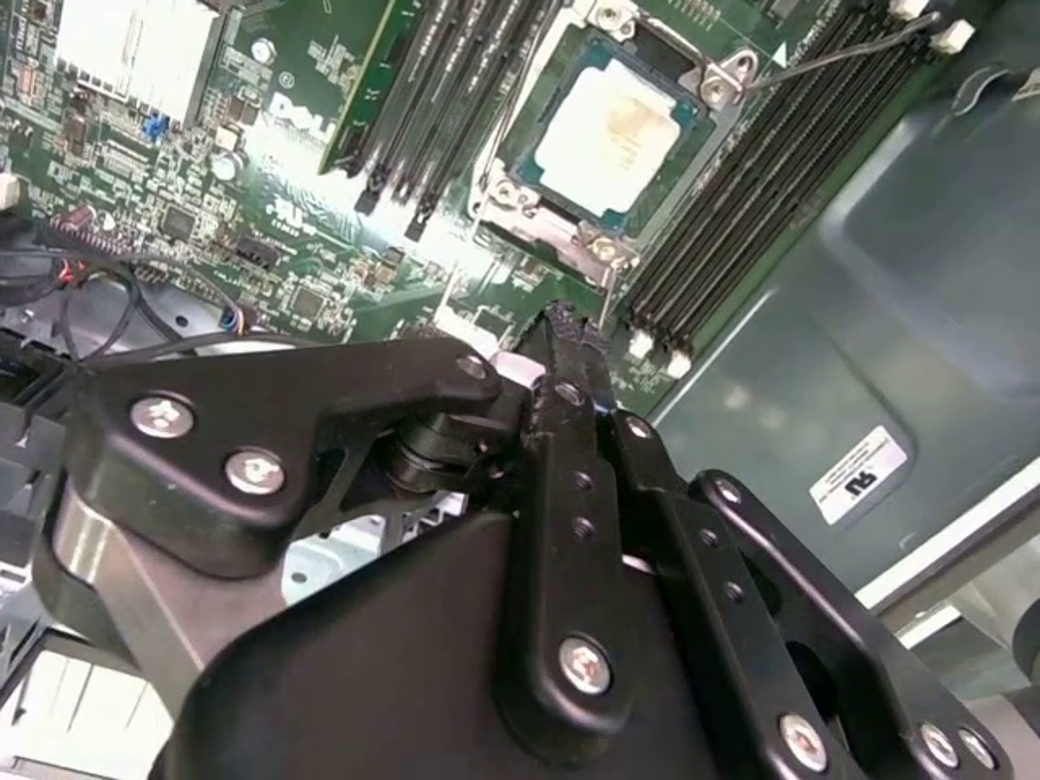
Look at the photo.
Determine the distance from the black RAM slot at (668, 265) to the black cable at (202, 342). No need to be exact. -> Roughly 199 millimeters.
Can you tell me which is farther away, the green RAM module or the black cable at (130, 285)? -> The black cable, I'd say.
